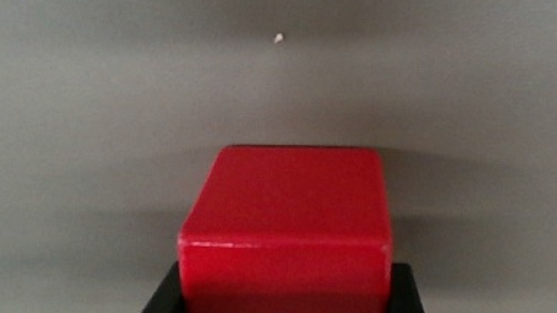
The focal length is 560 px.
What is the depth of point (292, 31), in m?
0.16
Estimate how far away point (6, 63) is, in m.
0.17
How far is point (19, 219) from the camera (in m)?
0.18
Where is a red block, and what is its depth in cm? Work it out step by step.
Position in the image: (287, 232)
Endpoints: (181, 272), (389, 272)
Span in pixels = 389 - 181 = 208 px
Physical span ≈ 4.9 cm
Distance from the camera = focal length × physical span / span in pixels = 560 × 4.9 / 208 = 13.2 cm
